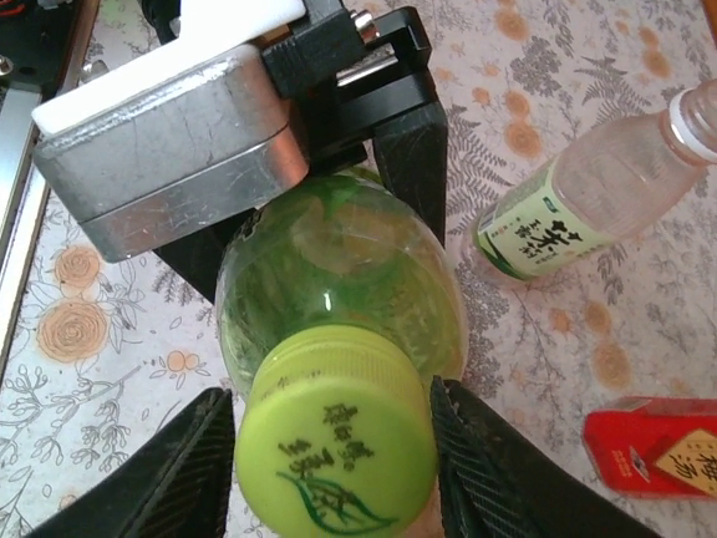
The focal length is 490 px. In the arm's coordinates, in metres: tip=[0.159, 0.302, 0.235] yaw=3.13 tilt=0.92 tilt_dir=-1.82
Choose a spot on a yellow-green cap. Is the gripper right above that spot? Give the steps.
Yellow-green cap: at (336, 453)
Where the gripper would land: (333, 406)
Gap right in the picture ≈ -0.005 m
Gap up in the picture ≈ -0.008 m
Picture right, in the arm's axes = (cos(yaw), sin(yaw)) = (cos(3.13), sin(3.13)) = (-1.000, 0.012)
Picture up, in the arm's axes = (-sin(yaw), cos(yaw)) = (-0.012, -1.000)
Move = gap right × picture right + gap up × picture up = -0.005 × (-1.000, 0.012) + (-0.008) × (-0.012, -1.000) = (0.005, 0.008) m
Goal = tip + move = (0.159, 0.302) + (0.005, 0.008) = (0.164, 0.310) m
Length of the move = √(0.005² + 0.008²) = 0.009 m
Lined up (within 0.02 m)? 0.009 < 0.02, so yes
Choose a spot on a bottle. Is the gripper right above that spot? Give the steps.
Bottle: at (626, 171)
Where the gripper would land: (333, 406)
Gap right in the picture ≈ 0.187 m
Gap up in the picture ≈ 0.127 m
Picture right, in the arm's axes = (cos(yaw), sin(yaw)) = (cos(3.13), sin(3.13)) = (-1.000, 0.012)
Picture up, in the arm's axes = (-sin(yaw), cos(yaw)) = (-0.012, -1.000)
Move = gap right × picture right + gap up × picture up = 0.187 × (-1.000, 0.012) + 0.127 × (-0.012, -1.000) = (-0.189, -0.125) m
Goal = tip + move = (0.159, 0.302) + (-0.189, -0.125) = (-0.030, 0.177) m
Length of the move = √((-0.189)² + (-0.125)²) = 0.227 m
Lined up (within 0.02 m)? 0.227 ≥ 0.02, so no
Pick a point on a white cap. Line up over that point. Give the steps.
White cap: at (685, 133)
Where the gripper would land: (333, 406)
Gap right in the picture ≈ 0.189 m
Gap up in the picture ≈ 0.129 m
Picture right, in the arm's axes = (cos(yaw), sin(yaw)) = (cos(3.13), sin(3.13)) = (-1.000, 0.012)
Picture up, in the arm's axes = (-sin(yaw), cos(yaw)) = (-0.012, -1.000)
Move = gap right × picture right + gap up × picture up = 0.189 × (-1.000, 0.012) + 0.129 × (-0.012, -1.000) = (-0.191, -0.127) m
Goal = tip + move = (0.159, 0.302) + (-0.191, -0.127) = (-0.032, 0.175) m
Length of the move = √((-0.191)² + (-0.127)²) = 0.229 m
Lined up already (within 0.02 m)? 0.229 ≥ 0.02, so no
